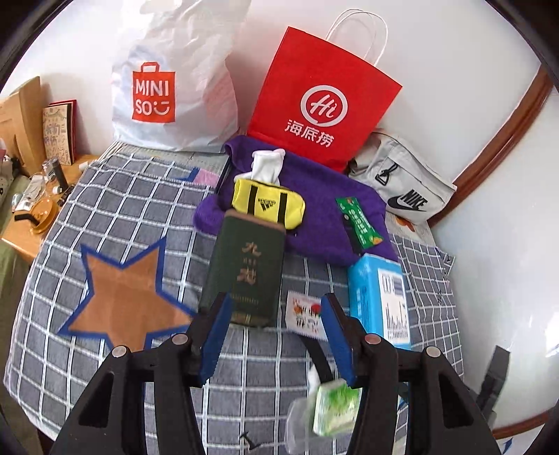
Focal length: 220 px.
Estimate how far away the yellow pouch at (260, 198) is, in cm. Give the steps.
Real size ≈ 10.8 cm
Endpoints: (234, 189), (303, 214)
Apparent size = √((303 - 234)² + (214 - 189)²) = 73 px
Distance = focal length · real size / apparent size = 220 · 10.8 / 73 = 32.5 cm
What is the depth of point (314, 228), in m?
0.362
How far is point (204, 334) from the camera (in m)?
0.079
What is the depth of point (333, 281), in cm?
32.7
